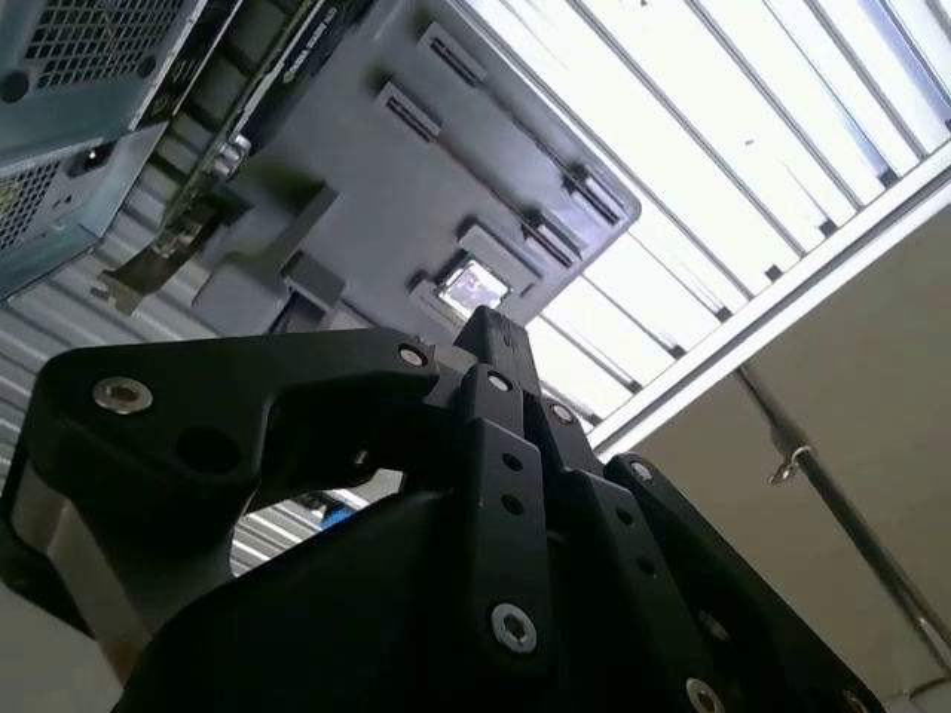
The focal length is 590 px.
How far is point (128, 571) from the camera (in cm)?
6.4
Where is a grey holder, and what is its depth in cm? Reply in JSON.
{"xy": [379, 195], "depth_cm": 34.4}
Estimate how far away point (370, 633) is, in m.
0.063
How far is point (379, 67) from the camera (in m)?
0.309
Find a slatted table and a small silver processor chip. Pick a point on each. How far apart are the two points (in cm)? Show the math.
Slatted table: pixel (713, 165), depth ≈ 34.2 cm
Small silver processor chip: pixel (473, 284), depth ≈ 36.1 cm
Difference across the image ≈ 15.6 cm
Depth difference = 36.1 − 34.2 = 1.9 cm
Total distance = √(difference across the image² + depth difference²) = √(15.6² + 1.9²) = 15.7 cm
